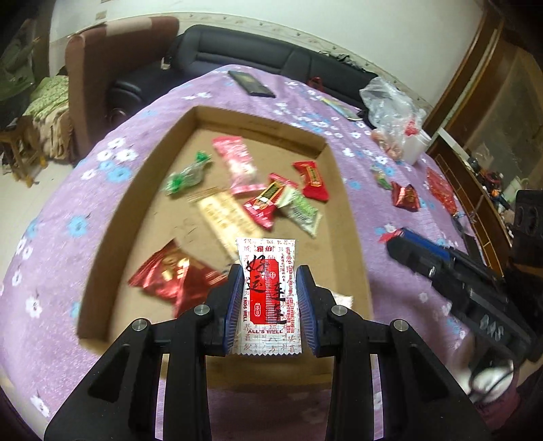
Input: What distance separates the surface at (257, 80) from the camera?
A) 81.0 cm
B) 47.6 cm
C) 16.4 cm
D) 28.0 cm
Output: B
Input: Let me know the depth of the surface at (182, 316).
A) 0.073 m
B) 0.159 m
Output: A
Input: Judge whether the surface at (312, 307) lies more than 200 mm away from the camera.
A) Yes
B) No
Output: B
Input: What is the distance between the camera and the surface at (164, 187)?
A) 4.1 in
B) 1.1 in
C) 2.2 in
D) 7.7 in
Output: D
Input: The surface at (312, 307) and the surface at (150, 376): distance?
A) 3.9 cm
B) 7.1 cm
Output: B
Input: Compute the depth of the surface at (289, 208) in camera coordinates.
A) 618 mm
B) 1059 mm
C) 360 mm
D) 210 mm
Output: D
